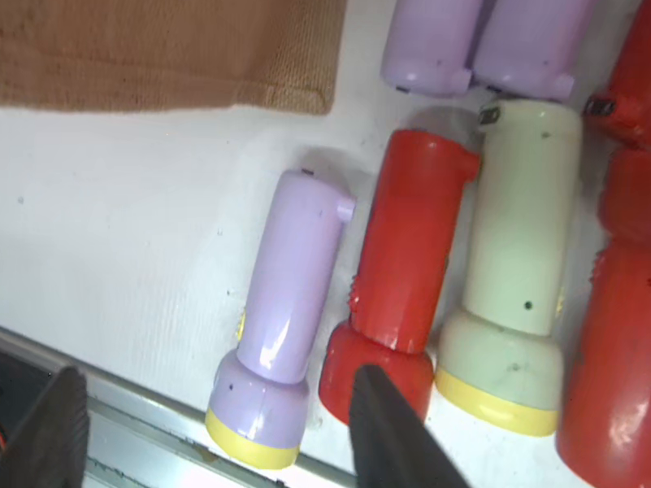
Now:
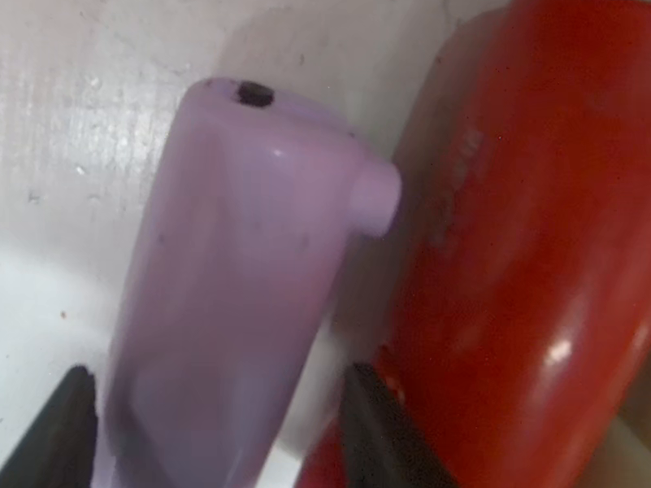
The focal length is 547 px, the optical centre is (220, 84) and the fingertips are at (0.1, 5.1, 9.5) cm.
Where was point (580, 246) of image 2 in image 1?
[403, 220]
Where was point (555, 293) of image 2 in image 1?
[397, 240]
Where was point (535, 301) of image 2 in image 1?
[390, 244]
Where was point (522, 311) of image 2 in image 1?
[387, 249]
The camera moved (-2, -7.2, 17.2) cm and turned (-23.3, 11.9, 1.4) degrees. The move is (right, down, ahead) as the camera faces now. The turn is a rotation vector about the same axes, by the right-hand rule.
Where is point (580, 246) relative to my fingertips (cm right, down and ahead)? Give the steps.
Same point in image 1: (403, 220)
Lens distortion: small
With the camera's turn undone = (403, 220) rotated by (23.3, -11.9, -1.4) degrees = (281, -11)
Disparity in x = 281 - 580 = -299 px
Pixels from centre = 281 - 220 = 61 px
Depth = (focal length * move right - pixels from centre * move ahead) / disparity = (547 * (-2) - 61 * 17.2) / (-299) = (-1094 - 1049.2) / (-299) = -2143.2 / (-299) = 7.2 cm
Right of the camera = (x - centre x) * depth / focal length = (580 - 220) * 7.2 / 547 = 4.7 cm
Down from the camera = (y - centre y) * depth / focal length = (246 - 84) * 7.2 / 547 = 2.1 cm
From the fingertips = (right, down, depth) - fingertips = (4.7, 2.1, 7.2) - (0.1, 5.1, 9.5) = (4.6, -3.0, -2.3) cm
Is that point where the fingertips would close? no
